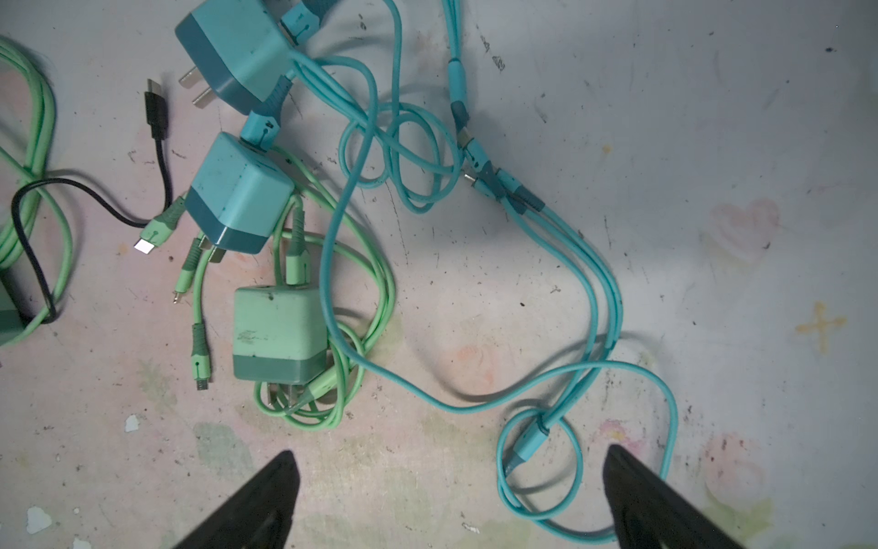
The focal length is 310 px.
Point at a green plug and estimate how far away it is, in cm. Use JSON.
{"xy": [199, 332], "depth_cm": 19.0}
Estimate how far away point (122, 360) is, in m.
0.20
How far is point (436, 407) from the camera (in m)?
0.19
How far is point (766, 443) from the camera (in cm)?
17.7
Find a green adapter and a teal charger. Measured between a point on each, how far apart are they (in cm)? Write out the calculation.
Green adapter: pixel (279, 344), depth ≈ 15.5 cm
Teal charger: pixel (242, 189), depth ≈ 15.0 cm
Difference across the image ≈ 7.3 cm
Depth difference = 15.5 − 15.0 = 0.5 cm
Distance = √(difference across the image² + depth difference²) = √(7.3² + 0.5²) = 7.3 cm
